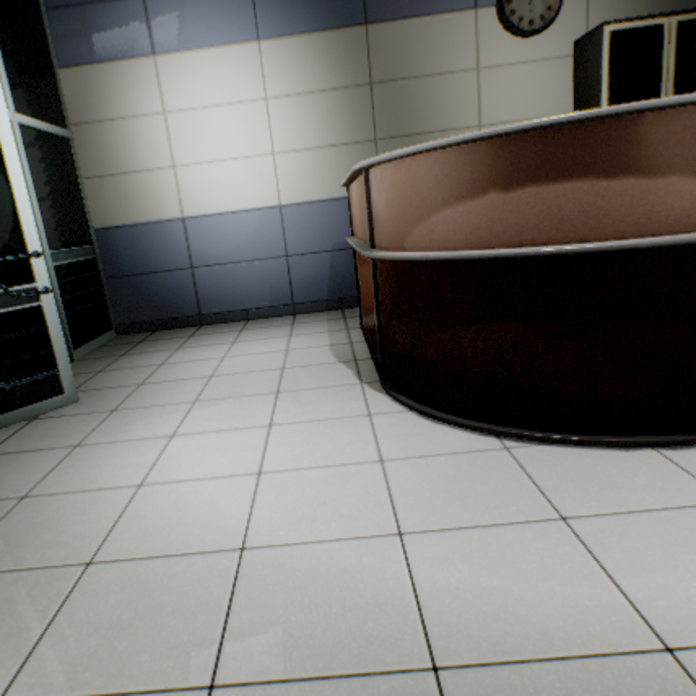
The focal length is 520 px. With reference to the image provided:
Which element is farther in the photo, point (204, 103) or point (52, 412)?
point (204, 103)

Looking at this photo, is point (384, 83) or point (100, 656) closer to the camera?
point (100, 656)

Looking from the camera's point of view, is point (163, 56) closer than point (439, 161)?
No

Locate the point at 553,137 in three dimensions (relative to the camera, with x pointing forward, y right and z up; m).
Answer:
(1.86, 0.70, 0.72)

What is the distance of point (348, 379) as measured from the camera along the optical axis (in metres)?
3.18

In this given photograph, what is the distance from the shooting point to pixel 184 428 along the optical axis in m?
2.66

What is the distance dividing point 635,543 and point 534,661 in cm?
55

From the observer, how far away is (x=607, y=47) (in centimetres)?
454

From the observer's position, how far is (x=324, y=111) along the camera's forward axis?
502cm

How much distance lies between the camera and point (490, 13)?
491cm

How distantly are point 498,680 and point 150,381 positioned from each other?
3036 millimetres

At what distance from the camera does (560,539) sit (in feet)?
5.12

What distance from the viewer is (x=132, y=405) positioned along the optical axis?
3.10m

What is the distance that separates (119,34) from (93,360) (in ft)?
10.0

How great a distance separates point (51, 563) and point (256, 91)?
4.57 metres

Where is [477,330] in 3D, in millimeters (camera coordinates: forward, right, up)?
(2194, 522, 70)

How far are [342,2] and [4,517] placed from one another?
16.2ft

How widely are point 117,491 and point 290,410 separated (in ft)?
3.23

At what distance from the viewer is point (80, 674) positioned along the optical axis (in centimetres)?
119

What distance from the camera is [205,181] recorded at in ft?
16.7

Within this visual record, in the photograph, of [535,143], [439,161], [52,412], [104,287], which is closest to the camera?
[535,143]

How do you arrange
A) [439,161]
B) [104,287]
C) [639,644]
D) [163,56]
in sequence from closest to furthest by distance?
[639,644]
[439,161]
[163,56]
[104,287]

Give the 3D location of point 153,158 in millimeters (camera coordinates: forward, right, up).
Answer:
(5019, -1932, 1871)
